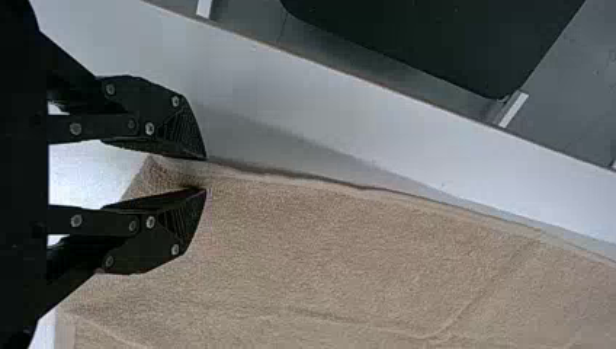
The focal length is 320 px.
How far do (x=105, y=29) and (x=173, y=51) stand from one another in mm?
35

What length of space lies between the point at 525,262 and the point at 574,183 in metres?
0.091

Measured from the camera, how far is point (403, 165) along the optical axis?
0.231m

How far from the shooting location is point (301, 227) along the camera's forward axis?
0.254 m

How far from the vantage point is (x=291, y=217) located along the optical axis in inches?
9.77

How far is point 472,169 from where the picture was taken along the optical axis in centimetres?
23.9

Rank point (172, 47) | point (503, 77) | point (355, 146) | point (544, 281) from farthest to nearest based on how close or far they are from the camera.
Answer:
1. point (503, 77)
2. point (544, 281)
3. point (355, 146)
4. point (172, 47)

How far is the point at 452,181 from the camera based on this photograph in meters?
0.244

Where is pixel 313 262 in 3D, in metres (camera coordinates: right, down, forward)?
(0.000, 0.078, 0.274)

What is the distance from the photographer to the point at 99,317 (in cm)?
28.3

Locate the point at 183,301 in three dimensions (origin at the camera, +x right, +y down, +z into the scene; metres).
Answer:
(-0.117, 0.117, 0.285)

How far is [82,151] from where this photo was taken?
20.6 cm

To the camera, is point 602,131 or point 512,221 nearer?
point 512,221

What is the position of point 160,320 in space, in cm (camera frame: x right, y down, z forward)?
(-14.4, 13.9, 29.5)

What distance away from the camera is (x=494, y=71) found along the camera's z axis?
0.711m

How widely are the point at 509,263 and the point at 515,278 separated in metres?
0.026

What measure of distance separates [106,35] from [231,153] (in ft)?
0.309

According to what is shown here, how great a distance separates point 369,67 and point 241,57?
868 millimetres

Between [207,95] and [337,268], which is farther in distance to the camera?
[337,268]

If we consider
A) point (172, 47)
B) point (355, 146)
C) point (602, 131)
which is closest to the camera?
point (172, 47)

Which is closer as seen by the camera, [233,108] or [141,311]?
[233,108]

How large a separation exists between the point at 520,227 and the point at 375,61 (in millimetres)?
800

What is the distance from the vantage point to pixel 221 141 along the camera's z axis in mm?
208
